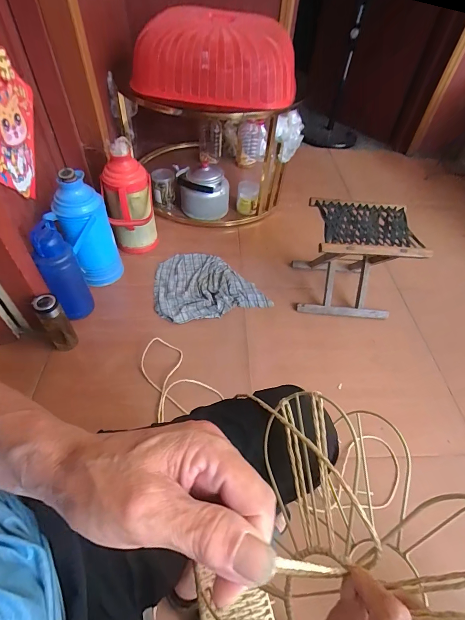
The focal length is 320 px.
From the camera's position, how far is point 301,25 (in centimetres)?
190.9

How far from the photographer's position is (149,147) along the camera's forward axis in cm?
175.1

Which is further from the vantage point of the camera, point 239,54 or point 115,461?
point 239,54

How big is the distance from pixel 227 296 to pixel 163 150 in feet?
3.557

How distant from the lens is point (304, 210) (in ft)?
5.144

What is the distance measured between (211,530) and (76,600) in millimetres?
242

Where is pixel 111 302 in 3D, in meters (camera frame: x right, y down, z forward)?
(-0.410, -0.025, 1.084)

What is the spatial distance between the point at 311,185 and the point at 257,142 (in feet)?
1.194

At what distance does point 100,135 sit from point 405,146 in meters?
1.742

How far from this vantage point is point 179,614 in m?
0.598

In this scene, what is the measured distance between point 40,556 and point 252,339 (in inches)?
30.05

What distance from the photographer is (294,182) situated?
1.671 m

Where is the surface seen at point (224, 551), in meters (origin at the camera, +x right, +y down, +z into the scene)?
(-0.004, 0.116, 0.153)

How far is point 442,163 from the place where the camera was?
1877 millimetres

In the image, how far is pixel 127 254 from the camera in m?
1.201

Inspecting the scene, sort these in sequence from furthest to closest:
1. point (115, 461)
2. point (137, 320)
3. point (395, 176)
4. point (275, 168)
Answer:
point (395, 176) → point (275, 168) → point (137, 320) → point (115, 461)

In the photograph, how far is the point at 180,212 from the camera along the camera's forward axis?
137.8 cm

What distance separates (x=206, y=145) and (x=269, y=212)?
2.223ft

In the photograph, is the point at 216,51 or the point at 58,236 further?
the point at 216,51

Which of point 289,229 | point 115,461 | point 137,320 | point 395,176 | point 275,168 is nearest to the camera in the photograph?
point 115,461

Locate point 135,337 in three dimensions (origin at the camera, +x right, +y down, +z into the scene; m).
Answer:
(-0.300, 0.085, 0.988)

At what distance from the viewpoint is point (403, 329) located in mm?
1083
